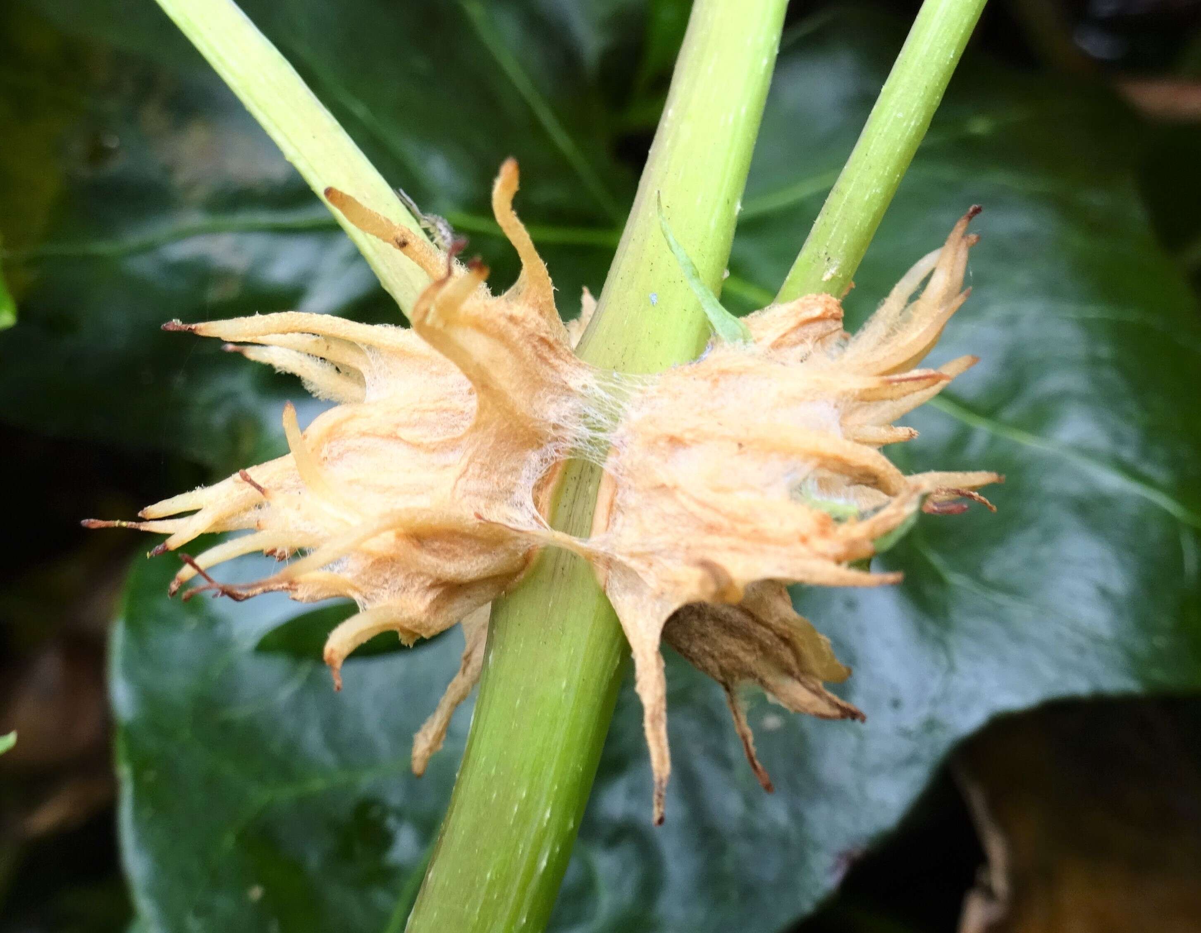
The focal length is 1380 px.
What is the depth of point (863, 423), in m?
0.07
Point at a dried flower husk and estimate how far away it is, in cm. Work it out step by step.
Pixel: (662, 448)
Edges: (150, 506), (993, 477)
Size in the image = sqrt((993 - 150)^2 + (506 - 477)^2) = 843 px
Actual size ≈ 4.0 cm
Distance from the camera = focal length * actual size / size in the image = 1380 * 4.0 / 843 = 6.5 cm
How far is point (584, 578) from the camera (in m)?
0.07
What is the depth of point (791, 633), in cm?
6.7
